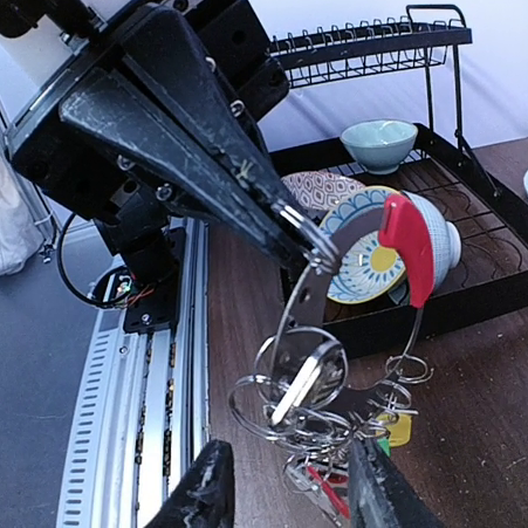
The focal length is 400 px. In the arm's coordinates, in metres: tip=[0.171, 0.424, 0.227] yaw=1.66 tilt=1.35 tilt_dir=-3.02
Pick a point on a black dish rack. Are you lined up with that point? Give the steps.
Black dish rack: at (516, 259)
Going straight down, the gripper lands: below the picture
Error right in the picture ≈ 0.227 m
Error up in the picture ≈ 0.263 m
Picture right, in the arm's axes = (cos(yaw), sin(yaw)) = (cos(1.66), sin(1.66)) = (-0.089, 0.996)
Picture up, in the arm's axes = (-sin(yaw), cos(yaw)) = (-0.996, -0.089)
Move = error right × picture right + error up × picture up = 0.227 × (-0.089, 0.996) + 0.263 × (-0.996, -0.089) = (-0.282, 0.203) m
New position = tip + move = (0.171, 0.424) + (-0.282, 0.203) = (-0.111, 0.627) m
Distance to move = √((-0.282)² + 0.203²) = 0.347 m
Lined up (within 0.02 m)? 0.347 ≥ 0.02, so no
